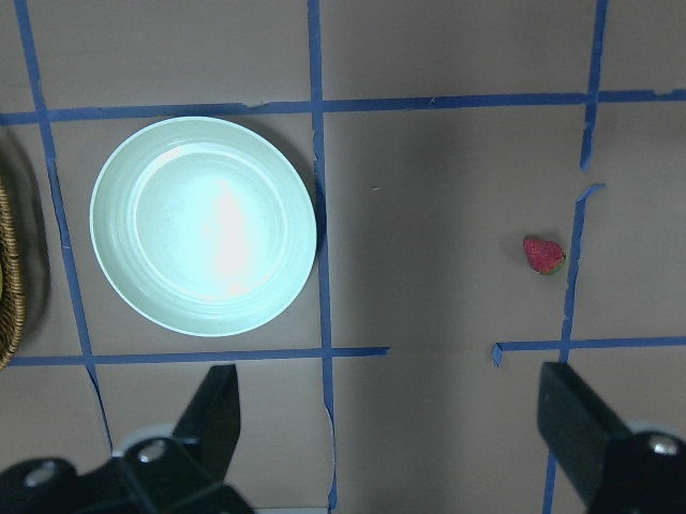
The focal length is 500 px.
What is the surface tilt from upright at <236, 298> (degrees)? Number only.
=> 73
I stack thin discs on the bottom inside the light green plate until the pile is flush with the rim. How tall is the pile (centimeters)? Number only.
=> 1.8
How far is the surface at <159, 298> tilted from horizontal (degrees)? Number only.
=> 27
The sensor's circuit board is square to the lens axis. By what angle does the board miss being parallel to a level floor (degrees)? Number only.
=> 17
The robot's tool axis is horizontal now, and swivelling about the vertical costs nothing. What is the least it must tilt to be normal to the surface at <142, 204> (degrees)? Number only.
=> 82
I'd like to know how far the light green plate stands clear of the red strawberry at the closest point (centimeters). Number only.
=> 19.2
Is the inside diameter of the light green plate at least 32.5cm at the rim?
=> no
